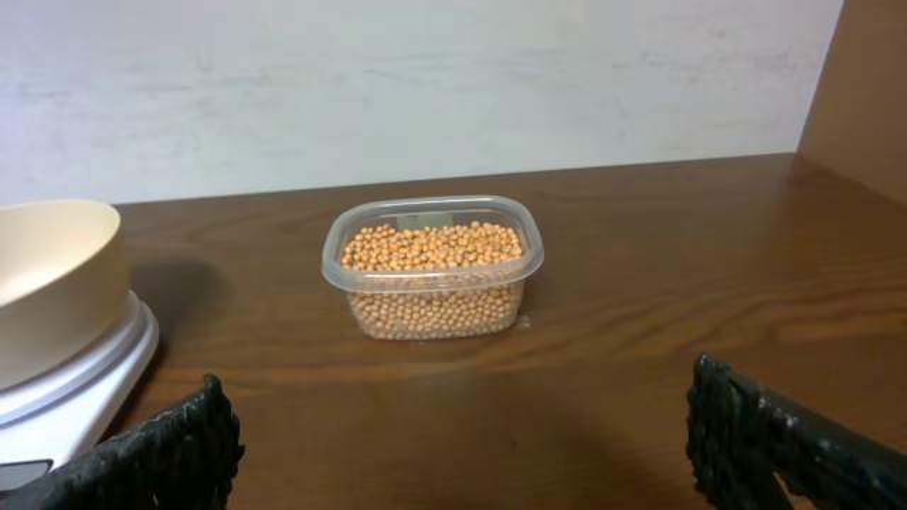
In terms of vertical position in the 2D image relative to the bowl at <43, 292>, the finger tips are further down.
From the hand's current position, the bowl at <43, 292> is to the left.
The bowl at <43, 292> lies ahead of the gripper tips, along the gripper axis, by 5.8 inches.
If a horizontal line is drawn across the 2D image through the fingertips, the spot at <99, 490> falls below it.
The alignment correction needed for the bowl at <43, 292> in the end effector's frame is 8.9 inches left and 2.1 inches down.
